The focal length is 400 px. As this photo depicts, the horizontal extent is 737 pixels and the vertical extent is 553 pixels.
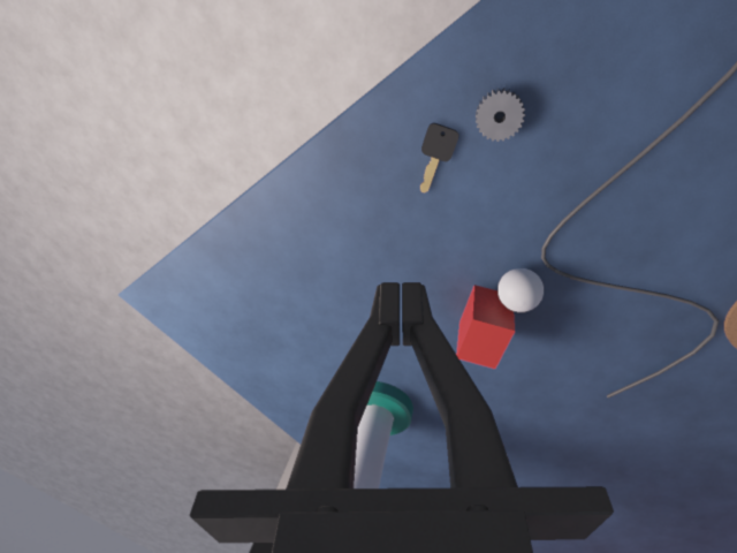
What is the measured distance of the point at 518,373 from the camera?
0.44m

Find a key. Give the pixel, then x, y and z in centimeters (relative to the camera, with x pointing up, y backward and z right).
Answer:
(437,149), at (10.2, -31.5, 5.6)

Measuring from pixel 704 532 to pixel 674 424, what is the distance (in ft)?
0.85

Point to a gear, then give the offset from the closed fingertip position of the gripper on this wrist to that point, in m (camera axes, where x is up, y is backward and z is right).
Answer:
(495,105), offset (0.130, -0.123, 0.079)

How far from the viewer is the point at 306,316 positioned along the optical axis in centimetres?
46.9

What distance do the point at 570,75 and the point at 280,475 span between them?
252.4 centimetres

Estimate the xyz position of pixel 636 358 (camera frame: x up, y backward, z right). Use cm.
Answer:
(-8.5, -38.6, 27.7)

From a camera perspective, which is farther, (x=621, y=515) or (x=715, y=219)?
(x=621, y=515)

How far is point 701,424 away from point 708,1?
1.379 ft

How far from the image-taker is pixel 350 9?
2.981ft

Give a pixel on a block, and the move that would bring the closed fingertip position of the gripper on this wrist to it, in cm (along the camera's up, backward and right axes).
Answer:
(485,328), offset (-4.0, -19.2, 9.2)

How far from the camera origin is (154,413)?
2244mm

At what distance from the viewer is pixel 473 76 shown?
0.925ft

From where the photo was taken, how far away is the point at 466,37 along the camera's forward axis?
0.884 feet

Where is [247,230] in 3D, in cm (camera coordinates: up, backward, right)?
(4.6, -41.8, -12.2)

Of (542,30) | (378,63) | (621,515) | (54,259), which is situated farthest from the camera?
(54,259)

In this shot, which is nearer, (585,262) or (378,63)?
(585,262)

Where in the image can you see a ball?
(521, 289)

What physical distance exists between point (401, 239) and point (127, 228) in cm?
142.5

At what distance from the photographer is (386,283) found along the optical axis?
0.15 m

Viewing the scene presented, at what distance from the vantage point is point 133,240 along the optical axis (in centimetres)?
151.6
